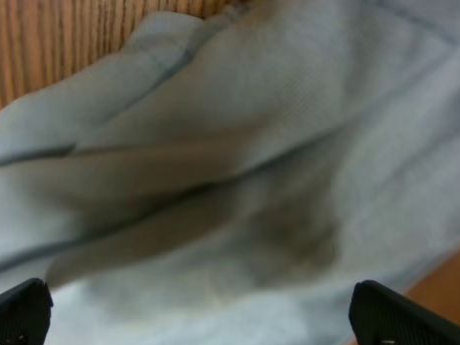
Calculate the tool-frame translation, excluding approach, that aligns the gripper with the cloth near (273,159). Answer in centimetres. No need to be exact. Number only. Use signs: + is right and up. (2, 3)
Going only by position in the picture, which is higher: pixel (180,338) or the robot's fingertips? the robot's fingertips
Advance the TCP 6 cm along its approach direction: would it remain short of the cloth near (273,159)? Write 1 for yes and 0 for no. 0
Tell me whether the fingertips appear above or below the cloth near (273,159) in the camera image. below
